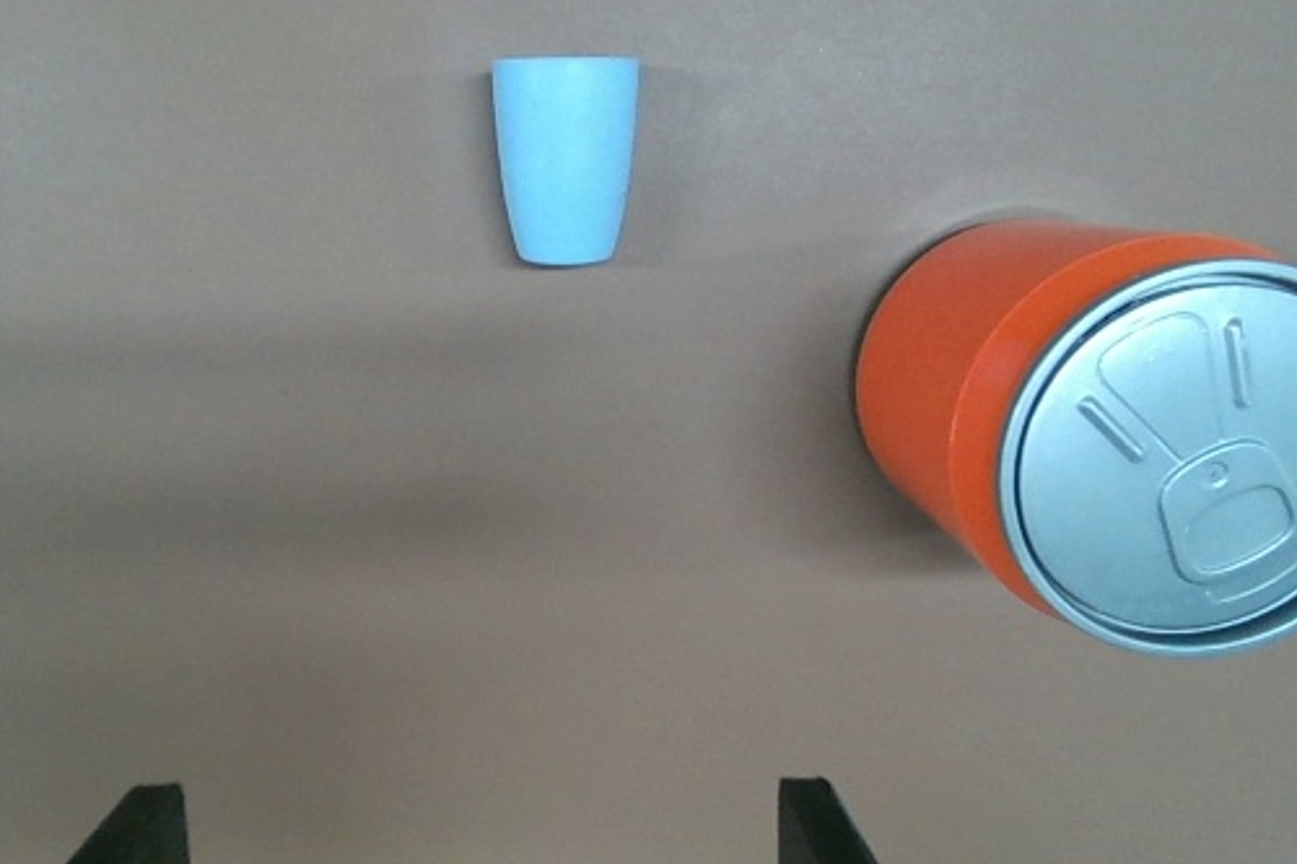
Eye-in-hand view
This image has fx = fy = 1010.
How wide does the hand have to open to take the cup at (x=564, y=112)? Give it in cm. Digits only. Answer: 6.8
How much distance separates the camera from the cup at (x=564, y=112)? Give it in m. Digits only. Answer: 0.501
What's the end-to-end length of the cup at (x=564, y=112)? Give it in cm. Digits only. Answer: 10.5
